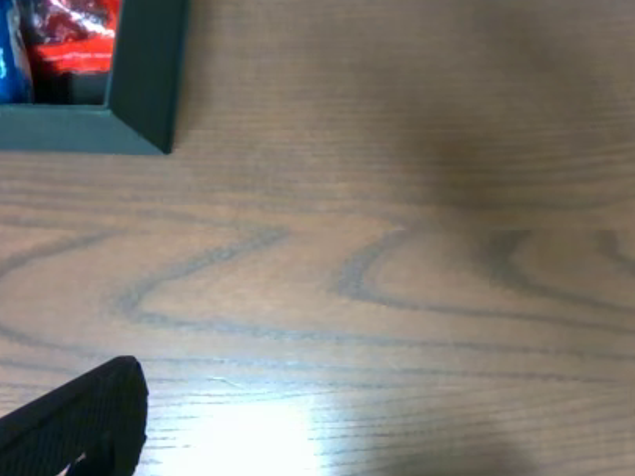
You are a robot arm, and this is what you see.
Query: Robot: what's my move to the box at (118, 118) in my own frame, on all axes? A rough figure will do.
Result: left: 14 centimetres, up: 1 centimetre, forward: 18 centimetres
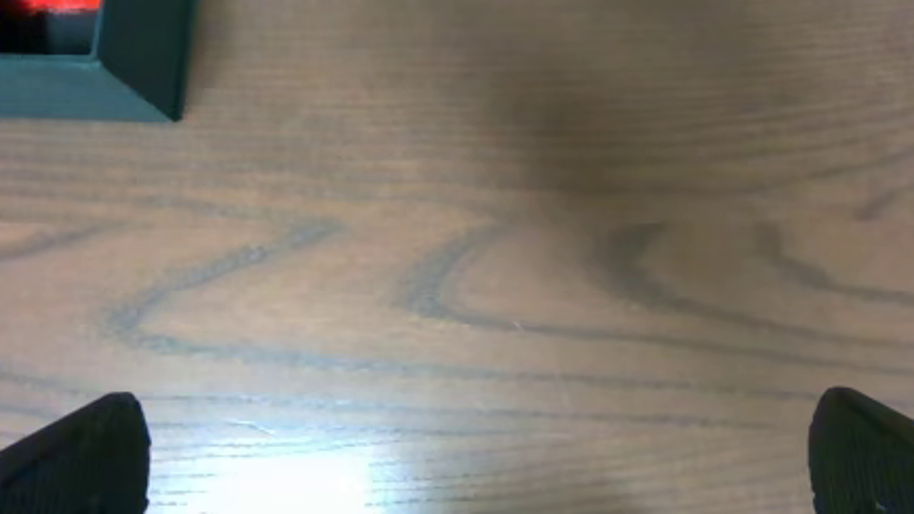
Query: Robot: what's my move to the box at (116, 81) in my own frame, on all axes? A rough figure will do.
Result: left: 14 centimetres, up: 0 centimetres, forward: 19 centimetres
